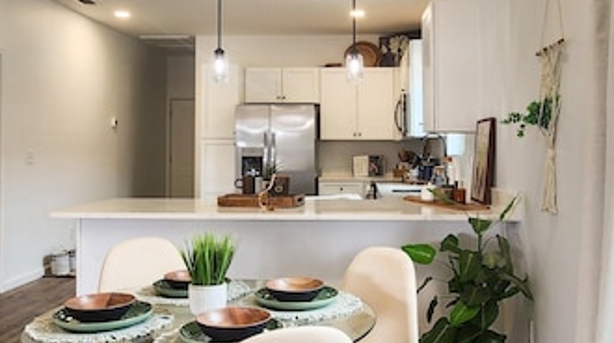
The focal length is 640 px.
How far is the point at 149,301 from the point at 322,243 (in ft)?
5.46

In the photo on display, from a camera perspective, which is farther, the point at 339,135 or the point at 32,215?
the point at 339,135

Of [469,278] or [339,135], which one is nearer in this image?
[469,278]

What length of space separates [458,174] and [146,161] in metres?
4.77

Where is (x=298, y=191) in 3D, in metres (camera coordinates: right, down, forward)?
(-0.10, 0.21, 6.78)

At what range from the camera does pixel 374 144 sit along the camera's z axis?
24.3 feet

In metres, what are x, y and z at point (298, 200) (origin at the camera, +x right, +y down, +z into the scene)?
(-0.05, 0.17, 3.69)

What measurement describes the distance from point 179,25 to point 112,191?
2.07 meters

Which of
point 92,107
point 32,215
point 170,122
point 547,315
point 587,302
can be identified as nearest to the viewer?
point 587,302

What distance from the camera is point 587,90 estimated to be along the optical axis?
2.32 metres

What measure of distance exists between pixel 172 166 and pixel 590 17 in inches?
297

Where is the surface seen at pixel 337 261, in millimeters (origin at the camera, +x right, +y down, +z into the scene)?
(165, 501, 3529)

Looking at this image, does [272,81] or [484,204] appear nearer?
[484,204]

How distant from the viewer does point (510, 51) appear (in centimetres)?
346

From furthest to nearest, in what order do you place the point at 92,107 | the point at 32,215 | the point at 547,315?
the point at 92,107
the point at 32,215
the point at 547,315

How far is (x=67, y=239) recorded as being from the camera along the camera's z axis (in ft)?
20.8

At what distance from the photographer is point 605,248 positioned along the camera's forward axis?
1802mm

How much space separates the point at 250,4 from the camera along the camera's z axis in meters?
6.04

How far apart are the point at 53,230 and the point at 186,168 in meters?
3.10

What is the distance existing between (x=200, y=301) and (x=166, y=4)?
4.88 meters

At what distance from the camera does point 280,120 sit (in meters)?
6.72

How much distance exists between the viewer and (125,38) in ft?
25.5

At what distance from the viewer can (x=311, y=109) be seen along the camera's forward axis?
6751 millimetres
